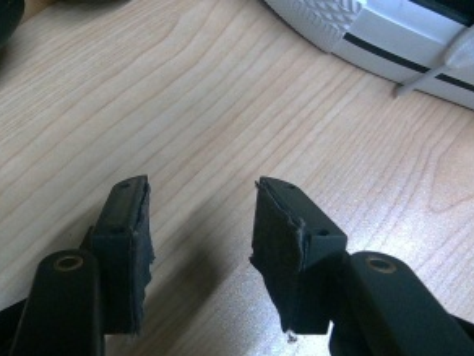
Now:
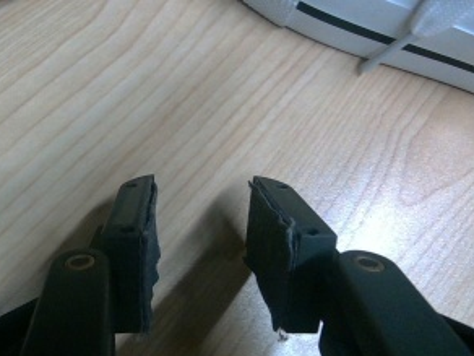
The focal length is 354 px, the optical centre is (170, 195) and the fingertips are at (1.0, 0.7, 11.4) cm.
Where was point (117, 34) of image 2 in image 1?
[185, 51]
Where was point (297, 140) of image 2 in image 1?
[340, 151]
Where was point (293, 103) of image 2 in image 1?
[336, 118]
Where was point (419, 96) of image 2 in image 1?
[447, 118]
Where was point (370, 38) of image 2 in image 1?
[408, 67]
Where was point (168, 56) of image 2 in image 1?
[229, 72]
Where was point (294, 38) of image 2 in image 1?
[338, 63]
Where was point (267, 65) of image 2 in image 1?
[314, 85]
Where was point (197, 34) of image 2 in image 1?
[254, 55]
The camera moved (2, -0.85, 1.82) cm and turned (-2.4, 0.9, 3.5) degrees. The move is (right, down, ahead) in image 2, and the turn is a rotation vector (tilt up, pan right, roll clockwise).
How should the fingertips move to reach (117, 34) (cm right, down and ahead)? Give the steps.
Same point in image 1: (185, 51)
Lens distortion: small
Without the rotation = (185, 51) rotated by (2.4, -0.9, -3.5) degrees = (170, 33)
Parallax in x = 170 - 117 = 53 px
Pixels from centre = 170 - 170 = 0 px
Depth = (focal length * move right - pixels from centre * move ahead) / parallax = (354 * 2 - 0 * 1.82) / 53 = (708 - 0) / 53 = 708 / 53 = 13.4 cm
Right of the camera = (x - centre x) * depth / focal length = (117 - 170) * 13.4 / 354 = -2.0 cm
Down from the camera = (y - centre y) * depth / focal length = (34 - 195) * 13.4 / 354 = -6.1 cm
Offset = (right, down, depth) - fingertips = (-2.0, -6.1, 13.4) - (1.0, 0.7, 11.4) = (-3.0, -6.8, 2.0) cm
Between the fingers? no
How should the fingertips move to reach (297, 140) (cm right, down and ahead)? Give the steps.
Same point in image 1: (340, 151)
Lens distortion: small
Without the rotation = (340, 151) rotated by (2.4, -0.9, -3.5) degrees = (331, 126)
Parallax in x = 331 - 297 = 34 px
Pixels from centre = 331 - 170 = 161 px
Depth = (focal length * move right - pixels from centre * move ahead) / parallax = (354 * 2 - 161 * 1.82) / 34 = (708 - 293.02) / 34 = 414.98 / 34 = 12.2 cm
Right of the camera = (x - centre x) * depth / focal length = (297 - 170) * 12.2 / 354 = 4.4 cm
Down from the camera = (y - centre y) * depth / focal length = (140 - 195) * 12.2 / 354 = -1.9 cm
Offset = (right, down, depth) - fingertips = (4.4, -1.9, 12.2) - (1.0, 0.7, 11.4) = (3.4, -2.6, 0.8) cm
Between the fingers? no
